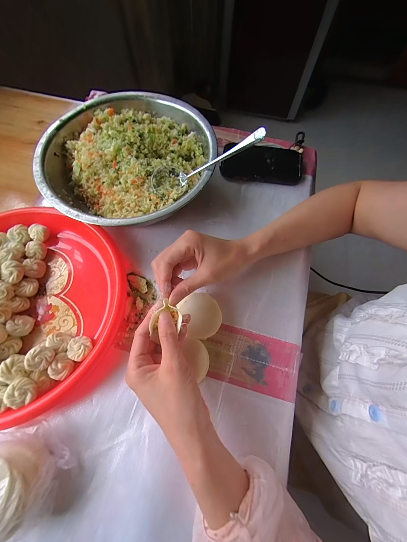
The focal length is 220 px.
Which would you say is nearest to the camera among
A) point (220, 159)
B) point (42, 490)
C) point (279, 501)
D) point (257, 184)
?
point (279, 501)

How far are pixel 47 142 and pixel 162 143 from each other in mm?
184

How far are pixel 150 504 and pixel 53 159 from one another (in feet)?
1.62

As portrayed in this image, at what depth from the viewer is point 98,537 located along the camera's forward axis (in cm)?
23.5

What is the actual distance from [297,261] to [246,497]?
29.4cm

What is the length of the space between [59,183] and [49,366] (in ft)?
0.90

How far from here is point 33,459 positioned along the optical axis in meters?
0.24

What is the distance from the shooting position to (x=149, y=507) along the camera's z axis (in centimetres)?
24.1

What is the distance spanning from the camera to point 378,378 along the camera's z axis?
23.2 cm

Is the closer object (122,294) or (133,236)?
(122,294)

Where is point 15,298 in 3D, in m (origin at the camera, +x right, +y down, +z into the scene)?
(-0.268, 0.039, 0.312)

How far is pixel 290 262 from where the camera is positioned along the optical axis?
1.158ft

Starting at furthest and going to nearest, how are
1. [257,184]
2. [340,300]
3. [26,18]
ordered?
[26,18]
[340,300]
[257,184]

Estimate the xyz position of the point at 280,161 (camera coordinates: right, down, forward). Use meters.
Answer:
(0.151, -0.215, 0.429)

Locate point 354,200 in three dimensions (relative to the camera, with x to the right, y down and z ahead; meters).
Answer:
(0.235, -0.110, 0.342)

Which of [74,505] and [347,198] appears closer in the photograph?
[74,505]

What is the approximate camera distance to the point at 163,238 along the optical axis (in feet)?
1.22

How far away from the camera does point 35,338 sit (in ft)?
1.01

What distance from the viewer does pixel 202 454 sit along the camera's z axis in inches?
7.60

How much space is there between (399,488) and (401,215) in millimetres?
280

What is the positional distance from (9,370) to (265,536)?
30.7 centimetres

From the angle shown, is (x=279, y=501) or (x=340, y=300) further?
(x=340, y=300)

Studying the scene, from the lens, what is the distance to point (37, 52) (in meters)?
1.16
